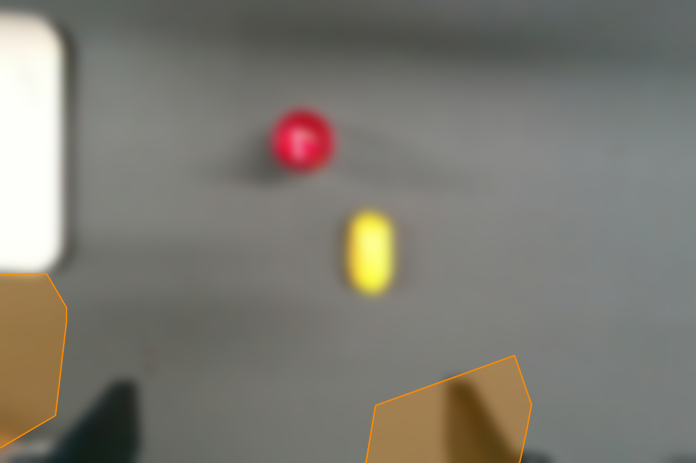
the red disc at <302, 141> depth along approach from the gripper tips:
0.219 m
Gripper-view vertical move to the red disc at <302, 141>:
up
